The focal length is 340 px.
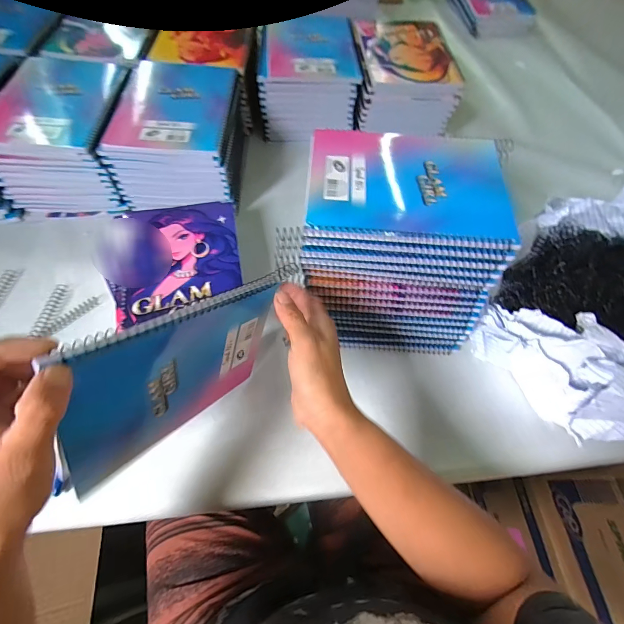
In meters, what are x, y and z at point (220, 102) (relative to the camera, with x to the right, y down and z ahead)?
(-0.132, -0.302, 0.496)

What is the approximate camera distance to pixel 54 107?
0.46m

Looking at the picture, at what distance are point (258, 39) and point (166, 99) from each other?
22.2 centimetres

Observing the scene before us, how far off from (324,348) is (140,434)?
0.582ft

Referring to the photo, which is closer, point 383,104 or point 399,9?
point 383,104

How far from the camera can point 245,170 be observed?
59.0 cm

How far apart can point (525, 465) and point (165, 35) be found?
2.679 ft

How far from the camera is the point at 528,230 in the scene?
45.3cm

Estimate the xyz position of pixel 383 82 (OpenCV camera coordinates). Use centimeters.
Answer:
(11.3, -36.0, 53.9)

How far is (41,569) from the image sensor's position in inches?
18.84

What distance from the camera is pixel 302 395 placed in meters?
0.27

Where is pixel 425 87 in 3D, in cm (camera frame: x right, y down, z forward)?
(18.2, -36.0, 55.1)

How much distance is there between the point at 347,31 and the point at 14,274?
666 millimetres

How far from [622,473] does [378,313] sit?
1.506 ft

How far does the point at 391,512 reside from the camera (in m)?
0.28

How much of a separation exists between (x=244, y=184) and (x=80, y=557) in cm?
62.7

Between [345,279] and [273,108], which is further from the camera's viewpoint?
[273,108]

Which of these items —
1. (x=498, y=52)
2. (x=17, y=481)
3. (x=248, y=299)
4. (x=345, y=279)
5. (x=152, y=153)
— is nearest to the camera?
(x=17, y=481)

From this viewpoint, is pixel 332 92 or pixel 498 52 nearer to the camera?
pixel 332 92

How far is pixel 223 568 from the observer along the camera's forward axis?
43.5 centimetres

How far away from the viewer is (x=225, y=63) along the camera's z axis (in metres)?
0.54

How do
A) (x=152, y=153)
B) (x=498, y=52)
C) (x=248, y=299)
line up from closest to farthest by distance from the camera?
(x=248, y=299) → (x=152, y=153) → (x=498, y=52)

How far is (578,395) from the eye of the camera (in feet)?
1.19
